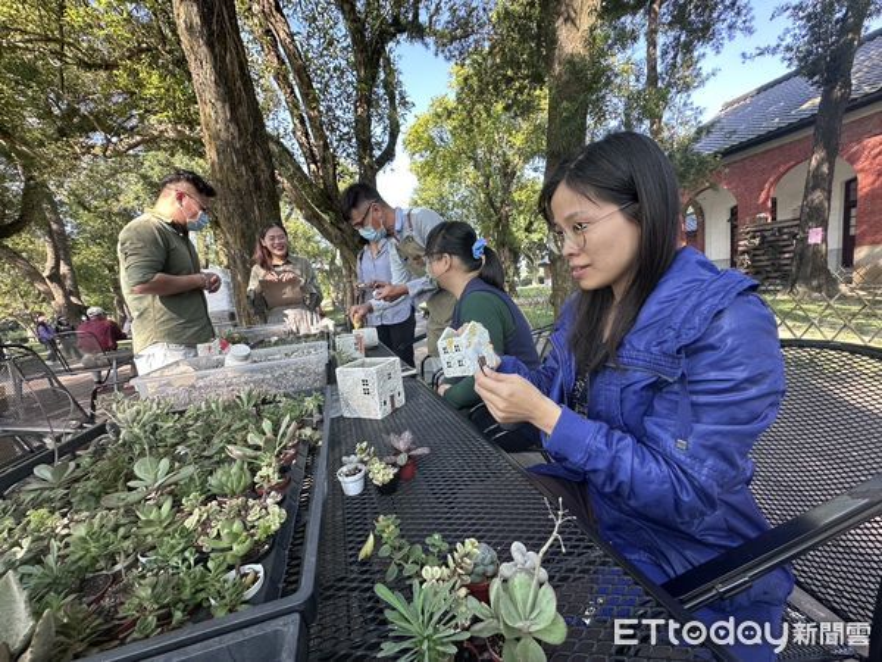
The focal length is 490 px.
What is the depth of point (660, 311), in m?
0.75
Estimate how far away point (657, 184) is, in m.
0.78
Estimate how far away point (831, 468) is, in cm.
80.1
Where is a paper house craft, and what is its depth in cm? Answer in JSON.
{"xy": [371, 387], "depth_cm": 106.5}
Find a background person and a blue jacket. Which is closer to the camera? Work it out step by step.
Background person: at (485, 308), depth ≈ 132.1 cm
Blue jacket: at (673, 422), depth ≈ 71.8 cm
Compare the depths: 71.8 < 132.1
Answer: blue jacket
